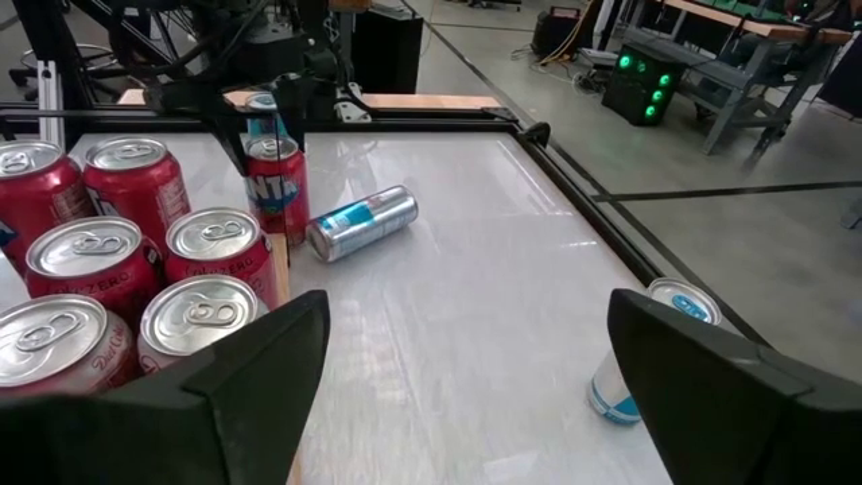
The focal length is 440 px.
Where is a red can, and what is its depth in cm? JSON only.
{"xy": [276, 181], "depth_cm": 44.6}
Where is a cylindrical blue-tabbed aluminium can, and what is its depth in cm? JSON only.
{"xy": [671, 291], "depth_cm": 33.3}
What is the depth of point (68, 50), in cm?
60.2
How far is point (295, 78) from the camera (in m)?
0.437
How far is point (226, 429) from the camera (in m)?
0.061
